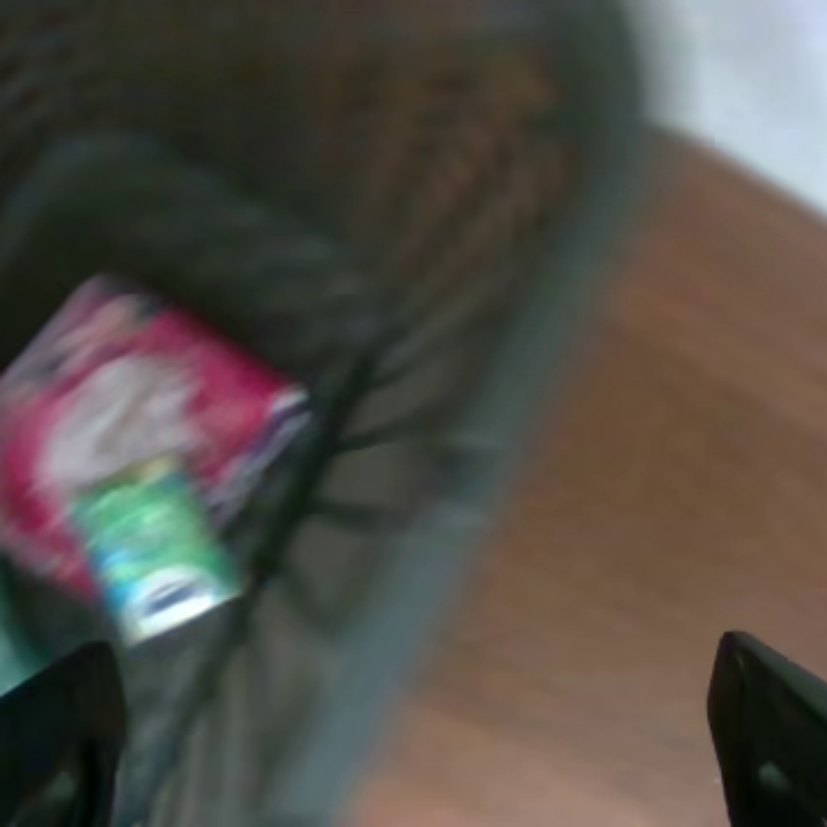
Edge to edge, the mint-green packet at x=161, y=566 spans 2.0 in.
